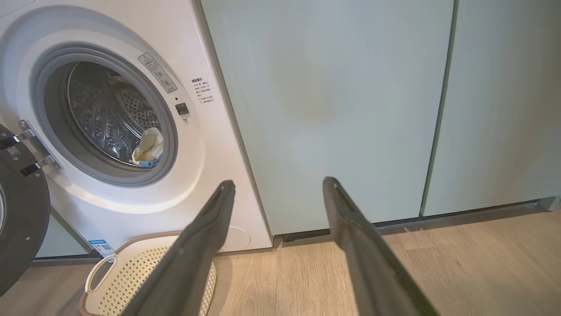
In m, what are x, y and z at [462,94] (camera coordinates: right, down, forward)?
(0.354, -0.121, 0.406)

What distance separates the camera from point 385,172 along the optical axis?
0.499 m

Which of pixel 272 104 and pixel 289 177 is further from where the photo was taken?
pixel 289 177

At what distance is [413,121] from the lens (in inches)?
17.17

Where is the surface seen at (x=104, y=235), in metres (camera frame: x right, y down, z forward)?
(-0.532, 0.240, 0.639)

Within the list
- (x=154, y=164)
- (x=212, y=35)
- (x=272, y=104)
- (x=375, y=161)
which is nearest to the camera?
(x=212, y=35)

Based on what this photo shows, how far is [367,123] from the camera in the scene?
44.0 centimetres

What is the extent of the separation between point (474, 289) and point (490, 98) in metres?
0.425

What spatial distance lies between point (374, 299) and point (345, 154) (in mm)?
434

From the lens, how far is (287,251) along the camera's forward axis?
25.58 inches

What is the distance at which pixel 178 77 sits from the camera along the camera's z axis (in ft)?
1.291

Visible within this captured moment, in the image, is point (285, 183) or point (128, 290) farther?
point (128, 290)

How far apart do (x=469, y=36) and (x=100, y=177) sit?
2.781 ft

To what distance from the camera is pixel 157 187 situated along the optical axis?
553mm

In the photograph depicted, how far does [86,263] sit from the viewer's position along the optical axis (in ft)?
2.562

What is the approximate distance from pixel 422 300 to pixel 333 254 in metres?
0.622

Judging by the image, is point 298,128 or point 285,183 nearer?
point 298,128

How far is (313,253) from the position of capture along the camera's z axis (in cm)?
63.1

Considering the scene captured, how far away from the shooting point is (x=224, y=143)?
0.461 metres

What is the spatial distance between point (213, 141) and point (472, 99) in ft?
1.732

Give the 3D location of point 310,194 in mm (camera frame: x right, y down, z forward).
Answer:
(77, 92, 532)

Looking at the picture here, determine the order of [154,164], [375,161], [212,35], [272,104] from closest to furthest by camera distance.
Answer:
[212,35]
[272,104]
[375,161]
[154,164]

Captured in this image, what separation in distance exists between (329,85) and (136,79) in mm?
371
